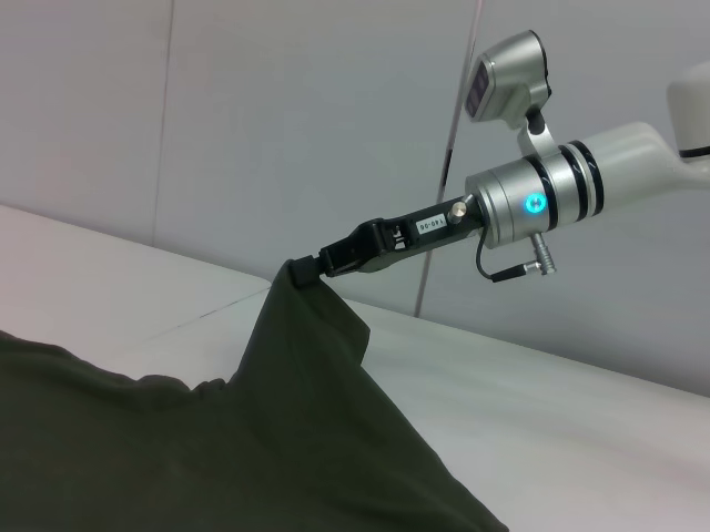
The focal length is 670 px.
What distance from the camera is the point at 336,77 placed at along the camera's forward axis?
2.636 ft

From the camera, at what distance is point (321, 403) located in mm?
474

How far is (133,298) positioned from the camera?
0.715m

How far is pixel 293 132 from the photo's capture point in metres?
0.837

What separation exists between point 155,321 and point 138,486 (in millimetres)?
287

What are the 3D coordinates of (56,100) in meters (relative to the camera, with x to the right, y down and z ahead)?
(-0.404, -0.236, 0.945)

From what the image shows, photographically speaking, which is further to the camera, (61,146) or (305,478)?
(61,146)

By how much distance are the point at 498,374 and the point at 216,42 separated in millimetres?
529

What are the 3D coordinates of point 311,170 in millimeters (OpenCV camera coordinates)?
(-46, -125, 839)

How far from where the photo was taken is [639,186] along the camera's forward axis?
46.3 centimetres

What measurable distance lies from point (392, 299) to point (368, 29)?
1.048 ft

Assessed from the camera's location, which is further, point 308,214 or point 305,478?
point 308,214

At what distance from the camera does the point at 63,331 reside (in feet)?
1.976

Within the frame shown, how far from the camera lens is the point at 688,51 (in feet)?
2.203

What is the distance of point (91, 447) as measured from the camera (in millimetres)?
422

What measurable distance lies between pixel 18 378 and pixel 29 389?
21mm

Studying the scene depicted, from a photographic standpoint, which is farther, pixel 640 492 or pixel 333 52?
pixel 333 52

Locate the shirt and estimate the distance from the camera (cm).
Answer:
(279, 433), 46.1 cm
